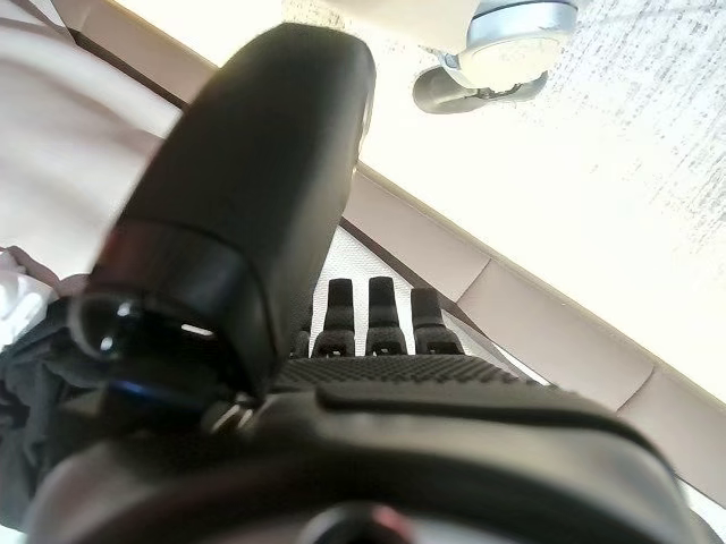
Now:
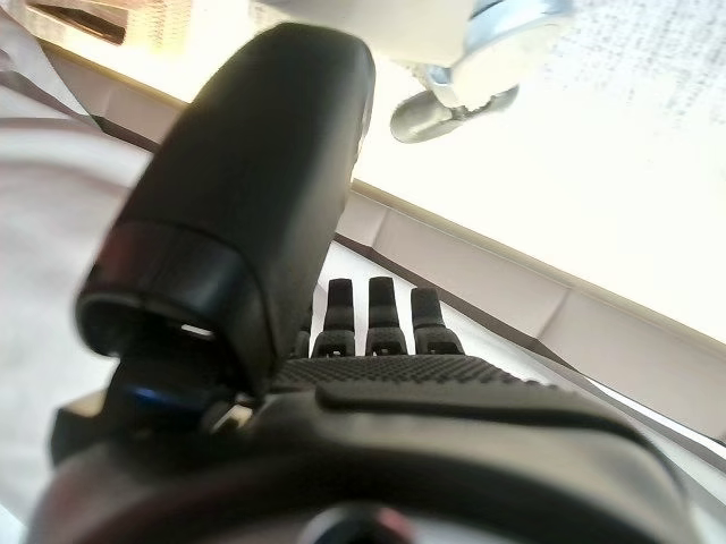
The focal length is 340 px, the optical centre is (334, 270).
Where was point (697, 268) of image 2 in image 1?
[623, 271]
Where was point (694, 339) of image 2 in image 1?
[599, 323]
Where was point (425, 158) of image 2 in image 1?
[395, 132]
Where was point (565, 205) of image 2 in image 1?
[513, 196]
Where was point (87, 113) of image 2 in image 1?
[64, 25]
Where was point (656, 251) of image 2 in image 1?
[588, 250]
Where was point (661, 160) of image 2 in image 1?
[604, 164]
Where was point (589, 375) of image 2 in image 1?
[496, 340]
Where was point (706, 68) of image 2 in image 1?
[656, 81]
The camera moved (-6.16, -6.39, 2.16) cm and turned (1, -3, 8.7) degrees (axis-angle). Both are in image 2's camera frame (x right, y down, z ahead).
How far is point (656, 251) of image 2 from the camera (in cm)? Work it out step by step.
In image 1: (588, 250)
Lens distortion: small
With the camera's turn undone = (588, 250) rotated by (-1, 3, -8.7) degrees = (610, 214)
Parallax in x = 610 − 656 = -46 px
Pixels from centre = 610 − 334 = 276 px
Depth = (focal length × move right − pixels from centre × move ahead) ÷ parallax = (340 × (-6.16) − 276 × 2.16) ÷ (-46) = (-2094.4 − 596.16) ÷ (-46) = -2690.56 ÷ (-46) = 58.5 cm
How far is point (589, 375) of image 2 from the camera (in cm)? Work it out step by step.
In image 1: (496, 340)
Lens distortion: small
With the camera's turn undone = (496, 340) rotated by (-1, 3, -8.7) degrees = (528, 321)
Parallax in x = 528 − 589 = -61 px
Pixels from centre = 528 − 334 = 194 px
Depth = (focal length × move right − pixels from centre × move ahead) ÷ parallax = (340 × (-6.16) − 194 × 2.16) ÷ (-61) = (-2094.4 − 419.04) ÷ (-61) = -2513.44 ÷ (-61) = 41.2 cm
